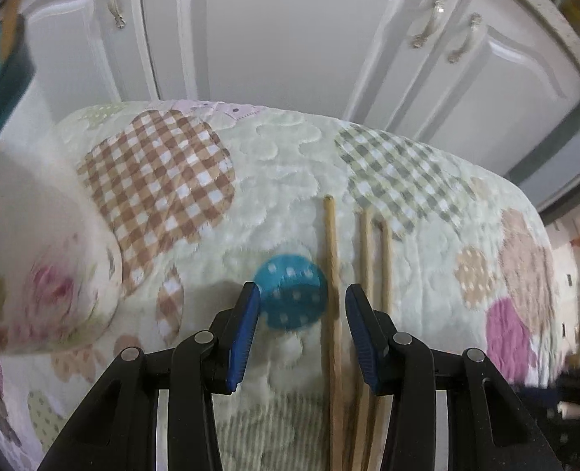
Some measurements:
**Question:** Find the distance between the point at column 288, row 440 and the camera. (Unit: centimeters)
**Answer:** 9.8 cm

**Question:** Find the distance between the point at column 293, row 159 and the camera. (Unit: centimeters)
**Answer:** 16.4 cm

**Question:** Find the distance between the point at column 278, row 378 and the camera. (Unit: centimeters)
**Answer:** 11.2 cm

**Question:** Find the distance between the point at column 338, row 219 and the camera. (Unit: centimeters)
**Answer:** 15.2 cm

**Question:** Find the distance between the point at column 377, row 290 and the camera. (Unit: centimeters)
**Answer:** 13.7 cm

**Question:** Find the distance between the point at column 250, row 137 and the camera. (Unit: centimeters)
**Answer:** 16.7 cm

